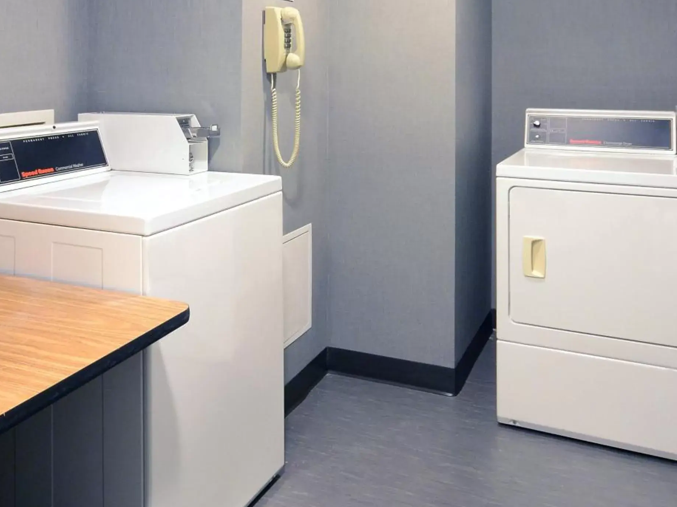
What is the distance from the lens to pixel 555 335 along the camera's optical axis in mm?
2716

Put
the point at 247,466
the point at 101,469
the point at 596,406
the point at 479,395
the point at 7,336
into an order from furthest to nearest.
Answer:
the point at 479,395 → the point at 596,406 → the point at 247,466 → the point at 101,469 → the point at 7,336

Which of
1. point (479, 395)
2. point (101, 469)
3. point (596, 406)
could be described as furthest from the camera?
point (479, 395)

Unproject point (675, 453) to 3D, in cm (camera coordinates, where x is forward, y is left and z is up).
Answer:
(258, -110, -66)

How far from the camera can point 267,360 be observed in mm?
2294

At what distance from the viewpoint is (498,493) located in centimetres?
239

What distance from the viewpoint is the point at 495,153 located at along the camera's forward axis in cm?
380

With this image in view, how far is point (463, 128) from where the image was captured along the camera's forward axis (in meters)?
3.15

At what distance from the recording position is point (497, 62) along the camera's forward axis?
12.2ft

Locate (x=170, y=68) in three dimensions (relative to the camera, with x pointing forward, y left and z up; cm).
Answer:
(246, 54, 59)

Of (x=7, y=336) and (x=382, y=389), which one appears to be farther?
(x=382, y=389)

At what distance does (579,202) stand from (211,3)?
53.5 inches

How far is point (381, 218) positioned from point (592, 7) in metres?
1.38

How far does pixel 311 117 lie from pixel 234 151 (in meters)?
0.64

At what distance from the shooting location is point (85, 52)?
253 centimetres

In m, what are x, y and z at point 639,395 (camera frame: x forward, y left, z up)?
(2.61, -1.00, -0.47)

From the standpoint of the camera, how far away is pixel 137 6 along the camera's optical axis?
248 cm

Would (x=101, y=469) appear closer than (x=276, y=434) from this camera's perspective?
Yes

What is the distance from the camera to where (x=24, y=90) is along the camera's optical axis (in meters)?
2.27

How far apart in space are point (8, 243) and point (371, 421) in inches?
61.5

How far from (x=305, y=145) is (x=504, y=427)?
1.30m

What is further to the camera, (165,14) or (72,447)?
(165,14)

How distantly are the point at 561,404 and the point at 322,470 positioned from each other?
2.90ft
